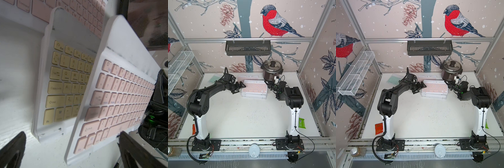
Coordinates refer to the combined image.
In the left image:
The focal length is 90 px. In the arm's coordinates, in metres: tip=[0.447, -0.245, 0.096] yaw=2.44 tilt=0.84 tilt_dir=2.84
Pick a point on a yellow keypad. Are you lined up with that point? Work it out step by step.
Yellow keypad: at (65, 81)
Where the gripper would land if it went straight down: (72, 135)
Offset right in the image ~ 0.028 m (as if seen from straight overhead; perspective puts the point's pixel left of the landing spot)
Offset up in the image ~ 0.044 m
Image right, in the arm's axes = (cos(yaw), sin(yaw)) = (cos(2.44), sin(2.44)) = (-0.764, 0.645)
Image up, in the arm's axes = (-sin(yaw), cos(yaw)) = (-0.645, -0.764)
Move = offset right * image right + offset up * image up = 0.028 * (-0.764, 0.645) + 0.044 * (-0.645, -0.764) = (-0.050, -0.016) m
New position = tip + move = (0.447, -0.245) + (-0.050, -0.016) = (0.397, -0.261) m
Length of the move = sqrt((-0.050)**2 + (-0.016)**2) = 0.052 m
Lined up (within 0.02 m)? 0.052 >= 0.02, so no
